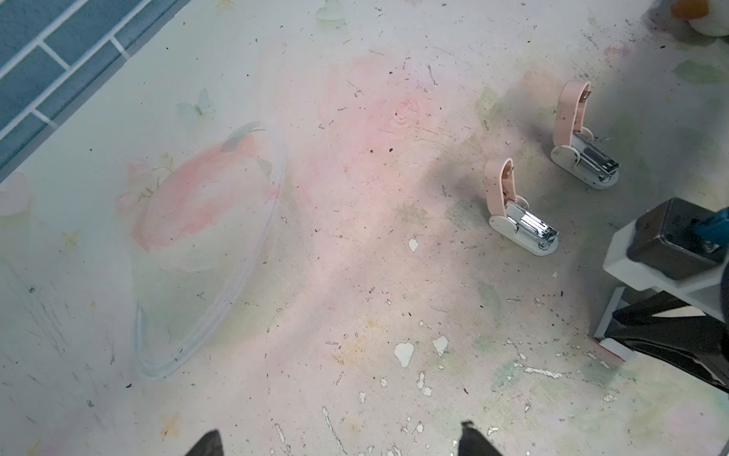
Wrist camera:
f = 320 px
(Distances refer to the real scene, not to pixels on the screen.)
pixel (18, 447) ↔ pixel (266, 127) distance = 39 centimetres
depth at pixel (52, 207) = 33 centimetres
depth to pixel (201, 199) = 34 centimetres
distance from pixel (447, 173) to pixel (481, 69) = 13 centimetres
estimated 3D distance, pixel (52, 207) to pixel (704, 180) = 69 centimetres
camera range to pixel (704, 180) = 35 centimetres
